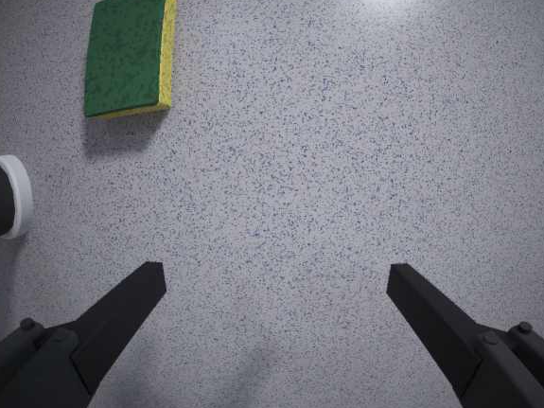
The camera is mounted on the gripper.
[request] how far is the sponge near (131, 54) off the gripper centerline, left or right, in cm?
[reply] Looks like 9.6 cm to the left.
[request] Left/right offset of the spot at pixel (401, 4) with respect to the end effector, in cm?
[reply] Best guess: 9.9 cm to the right.
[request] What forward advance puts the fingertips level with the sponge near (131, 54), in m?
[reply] Still 0.061 m.
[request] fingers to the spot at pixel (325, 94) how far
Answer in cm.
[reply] About 13.3 cm.
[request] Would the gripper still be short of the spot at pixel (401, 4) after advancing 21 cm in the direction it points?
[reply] no
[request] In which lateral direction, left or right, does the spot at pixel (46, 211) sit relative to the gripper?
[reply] It's left for the spot at pixel (46, 211).
